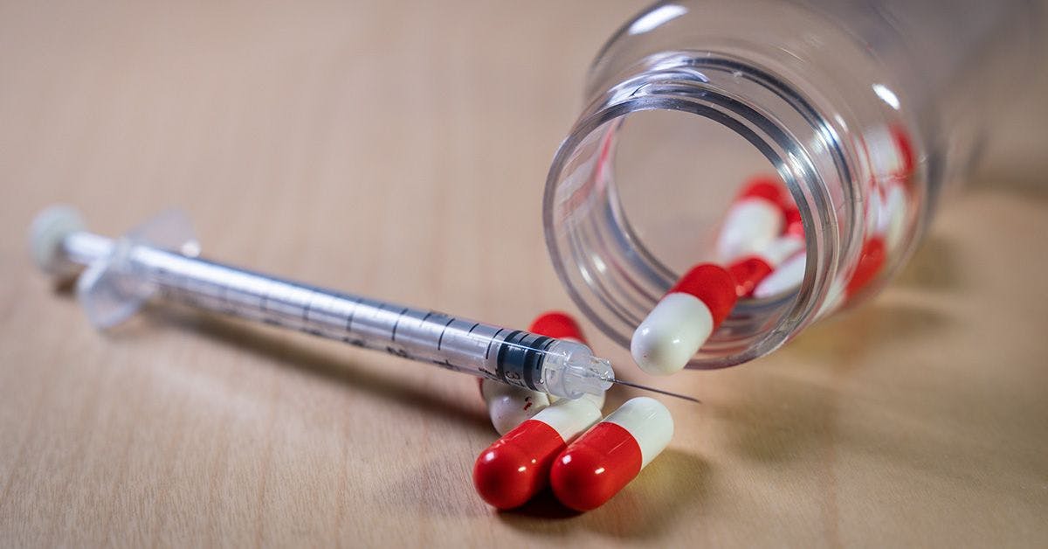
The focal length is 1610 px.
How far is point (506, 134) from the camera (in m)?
0.246
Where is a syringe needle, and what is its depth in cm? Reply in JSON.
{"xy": [655, 391], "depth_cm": 16.7}
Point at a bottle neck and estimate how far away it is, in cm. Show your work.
Location: (641, 251)
Edges: (544, 213), (861, 178)
Size in pixels = √((861 − 544)² + (213 − 178)²) = 319 px
Real size ≈ 3.5 cm
Distance from the camera = focal length × real size ÷ size in pixels = 1610 × 3.5 ÷ 319 = 17.7 cm
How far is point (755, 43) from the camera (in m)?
0.185
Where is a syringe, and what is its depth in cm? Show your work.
Location: (298, 306)
Edges: (31, 242), (680, 395)
Size in pixels = √((680 − 31)² + (395 − 242)²) = 667 px
Real size ≈ 7.9 cm
Distance from the camera = focal length × real size ÷ size in pixels = 1610 × 7.9 ÷ 667 = 19.1 cm
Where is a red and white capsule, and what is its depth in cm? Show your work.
Location: (529, 453)
Edges: (481, 496), (588, 401)
Size in pixels = √((588 − 481)² + (496 − 401)²) = 143 px
Real size ≈ 1.4 cm
Distance from the camera = focal length × real size ÷ size in pixels = 1610 × 1.4 ÷ 143 = 15.8 cm
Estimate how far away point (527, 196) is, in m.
0.228
